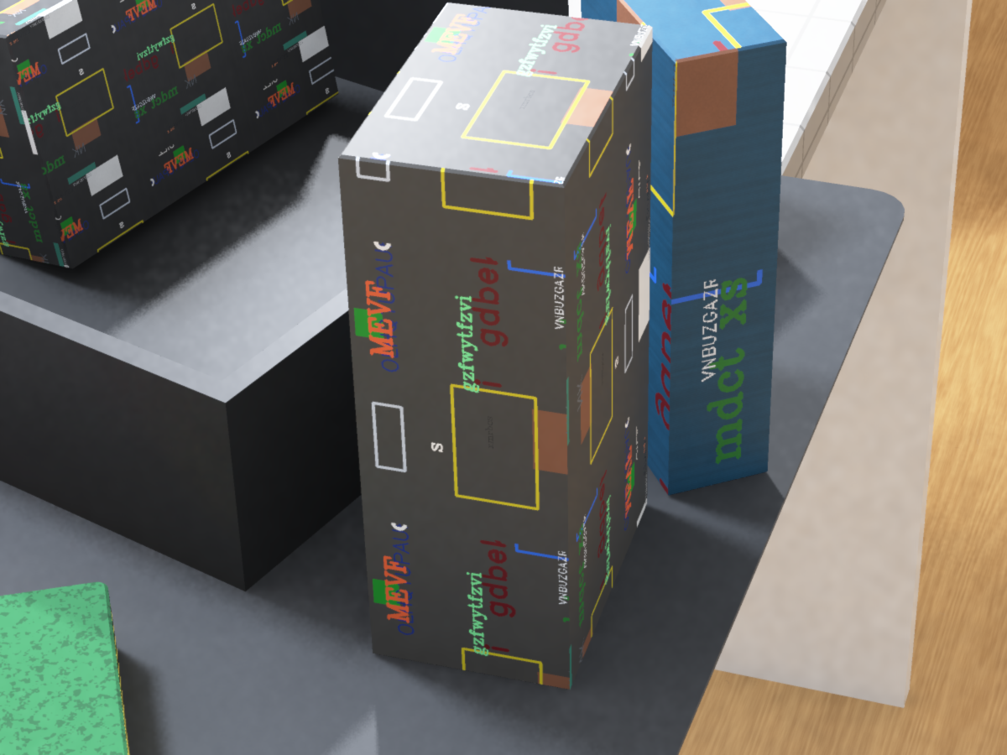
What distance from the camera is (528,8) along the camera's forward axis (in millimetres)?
1014

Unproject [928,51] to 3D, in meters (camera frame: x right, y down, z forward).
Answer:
(0.245, -0.188, 1.452)

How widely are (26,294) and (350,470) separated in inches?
7.25

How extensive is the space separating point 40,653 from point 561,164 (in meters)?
0.22

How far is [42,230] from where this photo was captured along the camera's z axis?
3.142ft

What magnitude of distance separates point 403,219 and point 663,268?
0.459 ft

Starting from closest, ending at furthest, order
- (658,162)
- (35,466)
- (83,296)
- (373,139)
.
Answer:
(373,139), (658,162), (35,466), (83,296)

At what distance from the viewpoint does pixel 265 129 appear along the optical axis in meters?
1.04

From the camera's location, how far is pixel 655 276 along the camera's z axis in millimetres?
814

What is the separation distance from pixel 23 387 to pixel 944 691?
1048mm

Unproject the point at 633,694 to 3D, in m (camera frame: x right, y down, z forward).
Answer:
(0.040, 0.097, 0.769)

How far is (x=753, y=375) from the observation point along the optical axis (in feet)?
2.73

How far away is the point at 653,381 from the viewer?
2.751 ft

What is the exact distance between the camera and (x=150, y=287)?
960 millimetres

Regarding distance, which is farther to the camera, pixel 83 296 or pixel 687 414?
pixel 83 296

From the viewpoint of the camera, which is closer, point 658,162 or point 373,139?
point 373,139

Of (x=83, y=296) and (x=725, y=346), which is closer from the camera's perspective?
(x=725, y=346)

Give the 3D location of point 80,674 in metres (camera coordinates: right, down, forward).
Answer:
(-0.125, 0.088, 0.743)

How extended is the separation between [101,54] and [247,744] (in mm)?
315

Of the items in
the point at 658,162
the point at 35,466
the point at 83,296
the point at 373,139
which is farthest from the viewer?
the point at 83,296

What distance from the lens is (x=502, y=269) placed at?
27.15 inches

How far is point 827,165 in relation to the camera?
151.5 centimetres

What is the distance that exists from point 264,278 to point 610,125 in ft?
0.93
